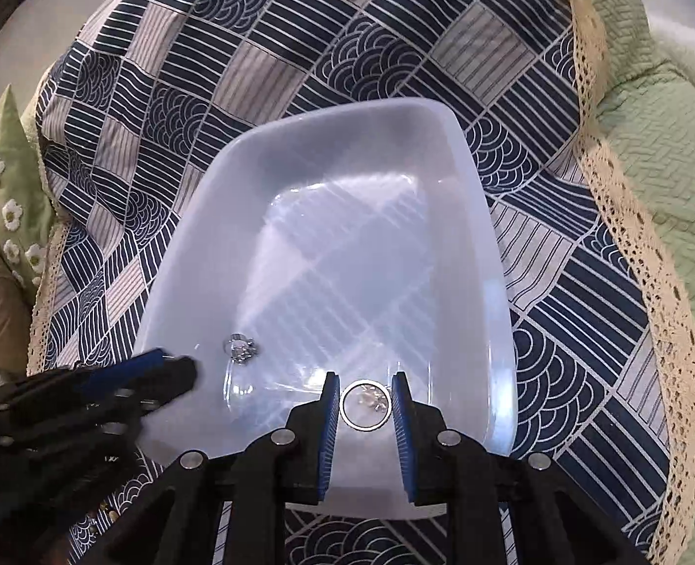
the spot at pixel column 372, row 356 z-depth: 19 cm
nearest to cam (the spot at pixel column 583, row 410|the spot at pixel column 196, row 273): the spot at pixel column 583, row 410
estimated depth of the spot at pixel column 320, row 549: 13 cm
the spot at pixel column 150, row 461 camera distance: 18 cm
depth reading for the spot at pixel column 575, row 274: 16 cm
the spot at pixel column 550, row 109 distance from viewpoint: 18 cm
